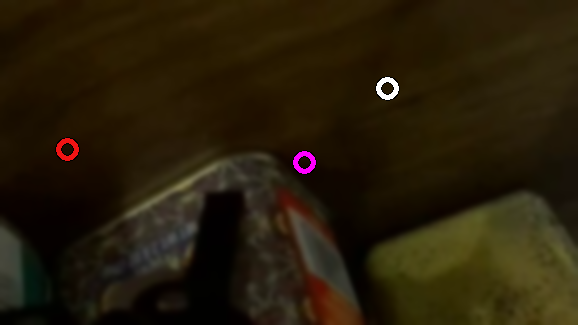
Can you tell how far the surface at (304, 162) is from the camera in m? Approx. 0.190 meters
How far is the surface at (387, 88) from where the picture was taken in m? Approx. 0.179 meters
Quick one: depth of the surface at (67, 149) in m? Approx. 0.169 meters
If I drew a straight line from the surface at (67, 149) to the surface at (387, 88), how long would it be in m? Approx. 0.070 meters
